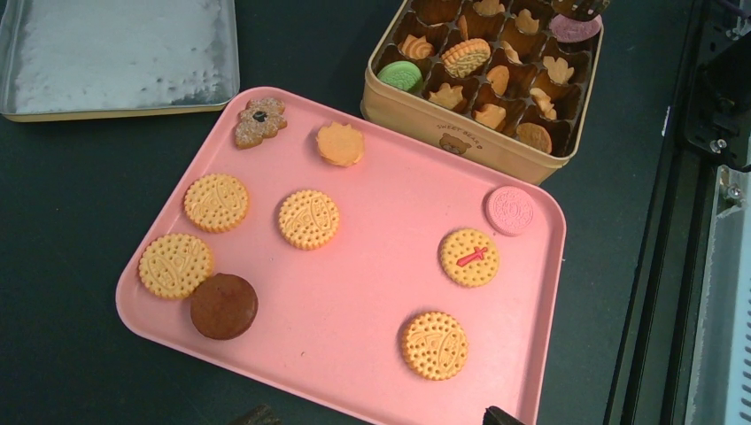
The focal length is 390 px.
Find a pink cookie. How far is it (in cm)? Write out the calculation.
Position in the image: (509, 212)
Edges: (491, 195), (528, 224)
Apparent size = sqrt((528 - 491)^2 + (224 - 195)^2) = 47 px
Real size: about 4.0 cm
Depth = focal length * real size / apparent size = 390 * 4.0 / 47 = 33.2 cm
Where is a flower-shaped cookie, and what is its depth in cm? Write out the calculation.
Position in the image: (261, 119)
Edges: (238, 125), (285, 119)
Apparent size = sqrt((285 - 238)^2 + (125 - 119)^2) = 47 px
Real size: about 3.8 cm
Depth = focal length * real size / apparent size = 390 * 3.8 / 47 = 31.5 cm
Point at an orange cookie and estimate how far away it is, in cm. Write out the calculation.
Position in the image: (340, 139)
Edges: (317, 144), (363, 144)
Apparent size = 363 - 317 = 46 px
Real size: about 3.8 cm
Depth = focal length * real size / apparent size = 390 * 3.8 / 46 = 32.2 cm
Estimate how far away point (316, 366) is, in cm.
26.9
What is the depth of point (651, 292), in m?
0.328
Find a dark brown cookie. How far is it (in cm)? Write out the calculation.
Position in the image: (225, 298)
Edges: (190, 306), (257, 306)
Apparent size = 257 - 190 = 67 px
Real size: about 4.3 cm
Depth = focal length * real size / apparent size = 390 * 4.3 / 67 = 25.0 cm
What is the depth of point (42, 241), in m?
0.275
